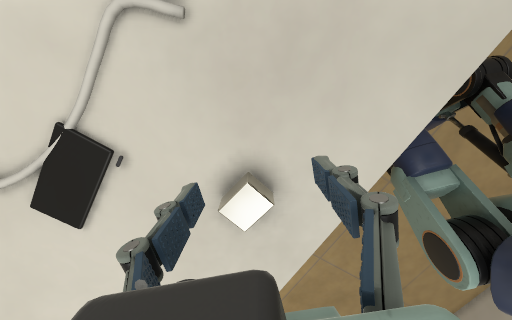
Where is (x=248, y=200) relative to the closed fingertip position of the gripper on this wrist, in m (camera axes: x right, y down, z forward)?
(-0.010, 0.028, 0.101)

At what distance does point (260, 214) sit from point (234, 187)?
2.03 inches

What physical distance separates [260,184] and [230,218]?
61 millimetres

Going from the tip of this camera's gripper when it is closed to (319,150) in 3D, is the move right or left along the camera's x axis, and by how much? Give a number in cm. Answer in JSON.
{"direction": "right", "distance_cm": 8.7}

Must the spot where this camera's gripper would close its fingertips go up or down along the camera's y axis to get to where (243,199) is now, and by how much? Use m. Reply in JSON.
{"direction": "down", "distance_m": 0.027}

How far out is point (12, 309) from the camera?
0.388 metres

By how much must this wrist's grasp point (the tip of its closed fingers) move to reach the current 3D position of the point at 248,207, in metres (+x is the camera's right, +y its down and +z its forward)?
(-0.010, 0.038, 0.104)

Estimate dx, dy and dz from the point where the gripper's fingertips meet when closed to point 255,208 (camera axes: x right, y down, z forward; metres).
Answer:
(-0.001, 0.040, 0.104)

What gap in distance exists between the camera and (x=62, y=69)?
255 millimetres

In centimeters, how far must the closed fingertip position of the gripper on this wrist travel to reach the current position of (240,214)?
12.0

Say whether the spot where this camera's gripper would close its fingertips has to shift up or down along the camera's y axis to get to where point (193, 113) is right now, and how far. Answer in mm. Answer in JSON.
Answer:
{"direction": "up", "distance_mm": 85}

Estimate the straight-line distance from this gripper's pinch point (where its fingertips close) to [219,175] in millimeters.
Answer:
138

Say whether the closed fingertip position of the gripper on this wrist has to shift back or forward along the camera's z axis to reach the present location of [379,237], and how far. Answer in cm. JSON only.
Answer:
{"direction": "back", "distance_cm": 9.0}

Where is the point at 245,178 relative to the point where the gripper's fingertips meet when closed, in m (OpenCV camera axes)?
(-0.014, 0.000, 0.108)

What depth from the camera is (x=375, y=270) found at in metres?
0.068

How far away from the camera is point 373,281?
6.5 centimetres

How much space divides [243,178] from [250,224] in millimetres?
63

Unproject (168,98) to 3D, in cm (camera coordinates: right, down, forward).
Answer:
(-11.1, -7.8, 26.5)

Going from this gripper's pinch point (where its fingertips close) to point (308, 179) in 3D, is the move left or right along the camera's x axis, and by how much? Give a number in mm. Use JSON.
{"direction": "right", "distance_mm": 75}

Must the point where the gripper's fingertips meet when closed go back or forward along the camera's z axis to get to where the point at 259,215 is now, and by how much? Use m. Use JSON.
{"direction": "forward", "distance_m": 0.108}
